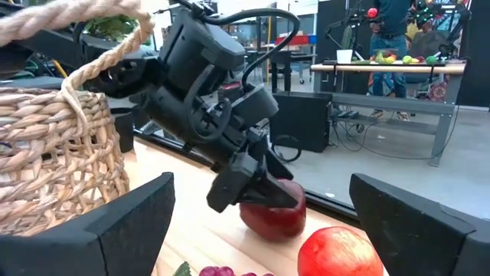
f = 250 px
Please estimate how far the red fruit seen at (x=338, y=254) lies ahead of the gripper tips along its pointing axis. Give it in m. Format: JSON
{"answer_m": 0.075}

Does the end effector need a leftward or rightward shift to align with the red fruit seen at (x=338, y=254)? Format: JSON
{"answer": "right"}

